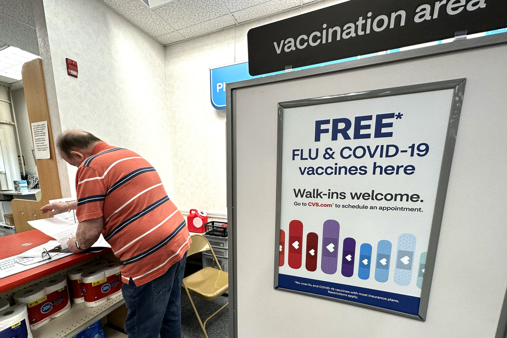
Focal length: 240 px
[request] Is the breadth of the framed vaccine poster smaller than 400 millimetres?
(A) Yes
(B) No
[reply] (B) No
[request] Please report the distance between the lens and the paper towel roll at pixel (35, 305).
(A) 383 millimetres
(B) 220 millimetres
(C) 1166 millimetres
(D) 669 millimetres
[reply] (C) 1166 millimetres
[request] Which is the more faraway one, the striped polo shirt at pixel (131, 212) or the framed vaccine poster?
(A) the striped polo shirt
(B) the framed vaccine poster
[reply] (A) the striped polo shirt
